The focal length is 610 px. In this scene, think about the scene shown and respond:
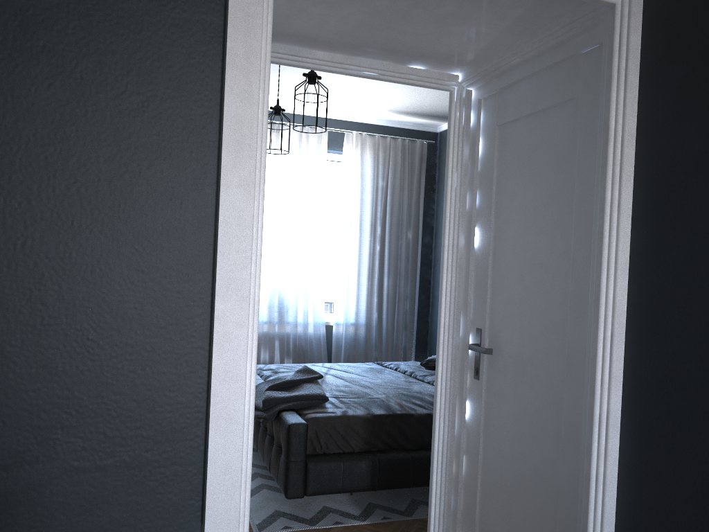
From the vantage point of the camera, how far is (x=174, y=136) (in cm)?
135

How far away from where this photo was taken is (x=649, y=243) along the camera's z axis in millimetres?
1660

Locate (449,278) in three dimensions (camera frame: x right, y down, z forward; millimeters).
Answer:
(406, 13, 2621)

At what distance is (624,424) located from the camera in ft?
5.63

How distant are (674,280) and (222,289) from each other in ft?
3.72

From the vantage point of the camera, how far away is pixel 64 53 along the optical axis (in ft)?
4.17

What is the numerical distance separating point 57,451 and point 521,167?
5.82ft

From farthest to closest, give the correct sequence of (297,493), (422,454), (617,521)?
(422,454) → (297,493) → (617,521)

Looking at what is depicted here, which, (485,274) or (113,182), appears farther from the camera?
(485,274)

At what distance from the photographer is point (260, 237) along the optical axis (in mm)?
1407

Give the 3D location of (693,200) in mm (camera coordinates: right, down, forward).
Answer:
(846, -188, 1533)

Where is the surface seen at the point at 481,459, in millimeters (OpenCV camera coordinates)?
(509, 736, 2461)

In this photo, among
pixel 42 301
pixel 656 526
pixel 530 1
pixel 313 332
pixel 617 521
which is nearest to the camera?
pixel 42 301

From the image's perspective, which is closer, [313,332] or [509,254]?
[509,254]

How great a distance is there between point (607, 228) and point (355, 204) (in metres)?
4.62

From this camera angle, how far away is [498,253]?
7.89ft

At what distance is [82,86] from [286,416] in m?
2.41

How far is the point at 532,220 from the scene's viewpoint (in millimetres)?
2212

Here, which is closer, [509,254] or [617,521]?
[617,521]

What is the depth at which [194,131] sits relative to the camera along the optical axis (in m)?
1.36

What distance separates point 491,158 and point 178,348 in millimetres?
1584

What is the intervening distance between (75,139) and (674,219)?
4.75ft

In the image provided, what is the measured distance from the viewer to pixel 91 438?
4.29ft
